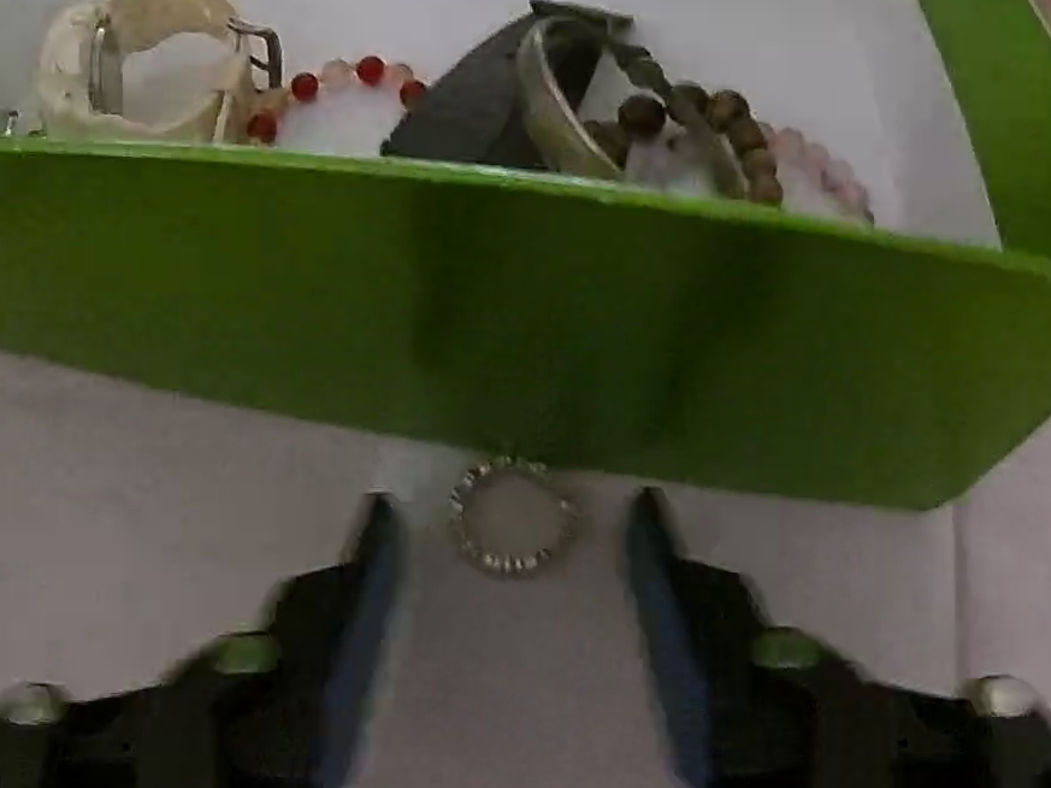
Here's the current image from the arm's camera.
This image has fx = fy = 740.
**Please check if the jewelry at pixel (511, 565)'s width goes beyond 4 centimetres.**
No

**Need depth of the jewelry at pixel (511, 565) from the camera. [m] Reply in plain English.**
From the viewpoint of this photo, the jewelry at pixel (511, 565) is 0.125 metres away.

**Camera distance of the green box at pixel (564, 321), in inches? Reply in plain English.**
The distance between the lens and the green box at pixel (564, 321) is 3.7 inches.

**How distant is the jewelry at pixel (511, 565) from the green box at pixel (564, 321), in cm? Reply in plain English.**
The Euclidean distance from the green box at pixel (564, 321) to the jewelry at pixel (511, 565) measures 5.4 centimetres.

